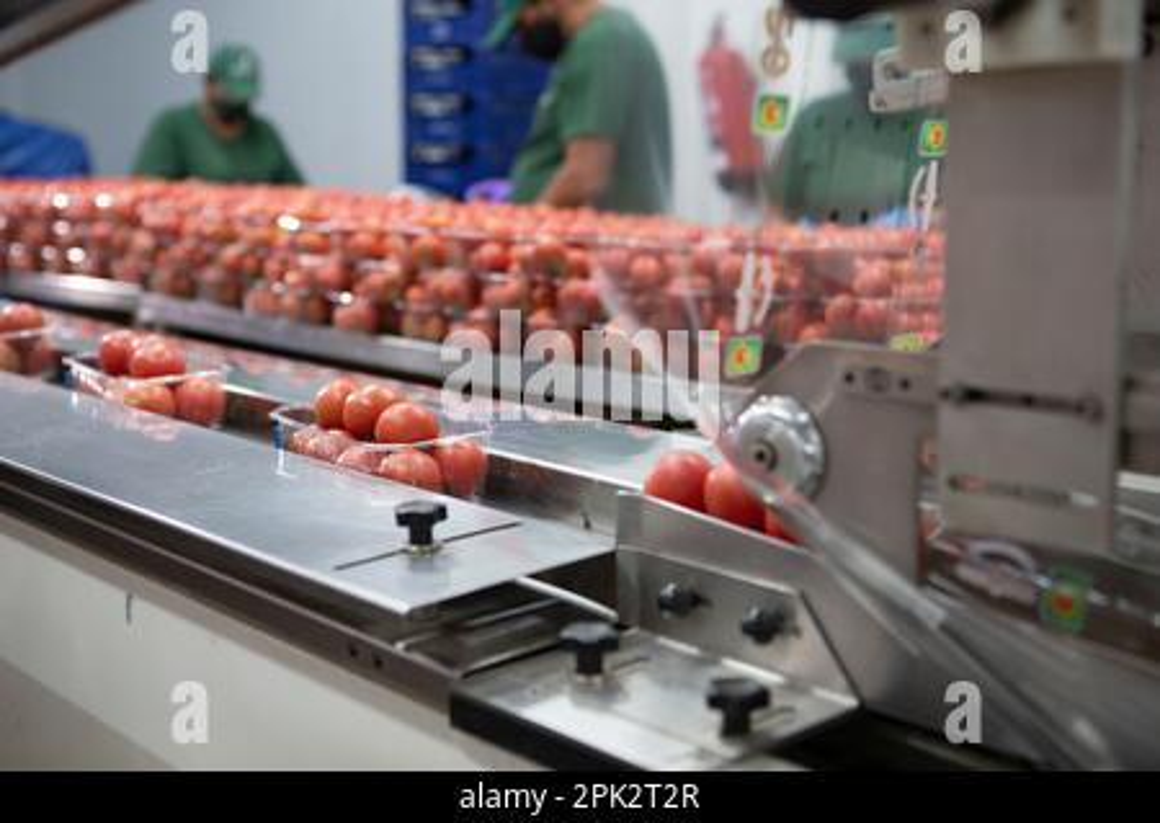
At what distance from the camera does the tomato near (679, 478) appear? I need it in feet. Answer: Roughly 5.9 ft
Out of the metal panel near (1037, 300) and the spot at pixel (872, 199), which is closer in? Answer: The metal panel near (1037, 300)
What's the range from the camera to the clear plastic packaging near (395, 460)? I need it in feet. Answer: Roughly 6.8 ft
From this vantage point, how far off is the spot at pixel (710, 581)? I need it in feet. Answer: Roughly 5.6 ft
Checking: how far is the spot at pixel (1156, 628) from my camera right now? I need it in feet. Answer: Roughly 5.3 ft
Report the depth value at the spot at pixel (1004, 305). I need it in feet. Answer: Roughly 4.9 ft
In three-dimensional space, how far apart are the clear plastic packaging near (395, 460) and the metal panel near (1037, 300)? I need it in feet. Answer: Roughly 2.5 ft
